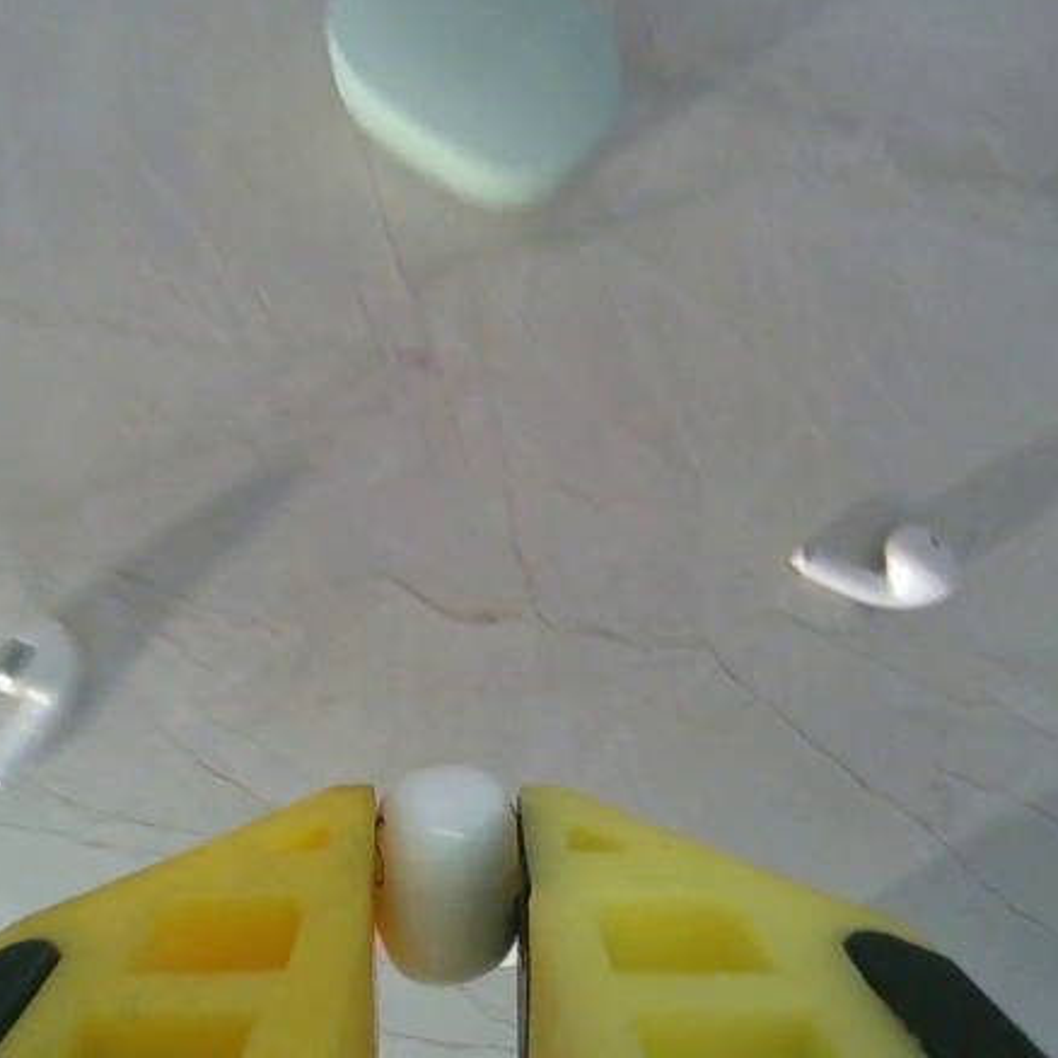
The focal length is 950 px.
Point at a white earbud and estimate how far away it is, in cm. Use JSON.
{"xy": [35, 667], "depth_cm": 18.1}
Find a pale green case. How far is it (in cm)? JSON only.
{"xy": [474, 64], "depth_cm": 17.8}
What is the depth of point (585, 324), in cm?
20.1
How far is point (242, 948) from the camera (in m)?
0.07
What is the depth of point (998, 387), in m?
0.21
